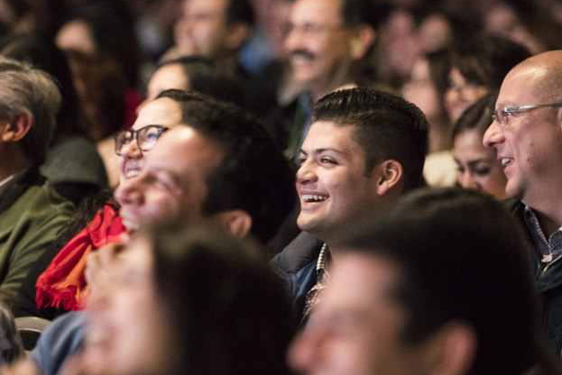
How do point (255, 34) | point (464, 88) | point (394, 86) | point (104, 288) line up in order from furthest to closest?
point (255, 34), point (394, 86), point (464, 88), point (104, 288)

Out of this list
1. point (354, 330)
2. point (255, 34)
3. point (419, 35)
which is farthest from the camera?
point (255, 34)

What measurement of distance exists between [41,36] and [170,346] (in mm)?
5431

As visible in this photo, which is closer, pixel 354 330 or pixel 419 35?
pixel 354 330

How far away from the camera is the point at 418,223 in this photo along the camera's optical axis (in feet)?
10.2

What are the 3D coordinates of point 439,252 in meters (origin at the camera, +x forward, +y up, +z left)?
(3.05, -0.10, -0.24)

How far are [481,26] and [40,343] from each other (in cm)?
1102

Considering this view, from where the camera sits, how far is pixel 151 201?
4.12 m

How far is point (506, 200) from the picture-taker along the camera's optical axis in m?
5.65

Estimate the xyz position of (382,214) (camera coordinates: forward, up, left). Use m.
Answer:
(3.21, -0.04, -0.16)

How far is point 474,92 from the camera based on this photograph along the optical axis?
7.67 meters

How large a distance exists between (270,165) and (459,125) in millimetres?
2476

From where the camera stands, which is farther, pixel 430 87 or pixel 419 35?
pixel 419 35

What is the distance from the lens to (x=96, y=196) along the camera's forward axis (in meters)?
5.94

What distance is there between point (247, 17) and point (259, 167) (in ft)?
24.2

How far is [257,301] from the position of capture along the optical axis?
3.15 metres

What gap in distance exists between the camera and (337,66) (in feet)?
30.6

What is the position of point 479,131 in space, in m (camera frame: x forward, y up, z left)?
(6.61, 0.18, -0.64)

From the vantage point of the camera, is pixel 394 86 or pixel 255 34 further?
pixel 255 34

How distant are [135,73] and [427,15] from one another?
262cm

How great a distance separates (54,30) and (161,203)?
30.7 ft

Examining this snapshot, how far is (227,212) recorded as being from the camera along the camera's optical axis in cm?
419

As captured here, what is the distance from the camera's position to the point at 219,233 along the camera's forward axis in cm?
321
